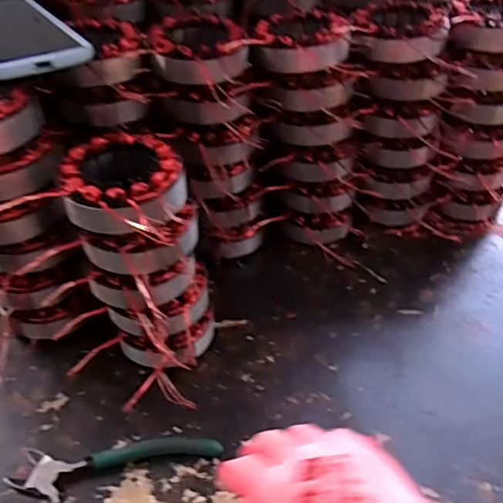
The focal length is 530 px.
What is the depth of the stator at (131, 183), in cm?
37.4
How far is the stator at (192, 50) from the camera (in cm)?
45.9
